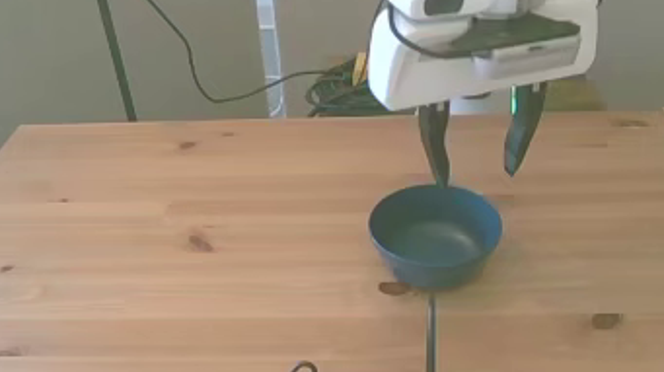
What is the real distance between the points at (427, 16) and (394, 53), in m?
0.038
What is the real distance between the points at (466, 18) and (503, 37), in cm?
5.0
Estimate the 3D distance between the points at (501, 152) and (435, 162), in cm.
6.9
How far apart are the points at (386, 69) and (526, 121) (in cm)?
15.9
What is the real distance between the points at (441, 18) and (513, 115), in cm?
13.8
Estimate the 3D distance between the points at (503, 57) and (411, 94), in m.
0.083
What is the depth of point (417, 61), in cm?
59.6
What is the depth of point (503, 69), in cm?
62.9
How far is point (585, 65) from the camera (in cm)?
65.7
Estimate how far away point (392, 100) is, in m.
0.606
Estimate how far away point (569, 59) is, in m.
0.648
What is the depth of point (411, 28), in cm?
57.0
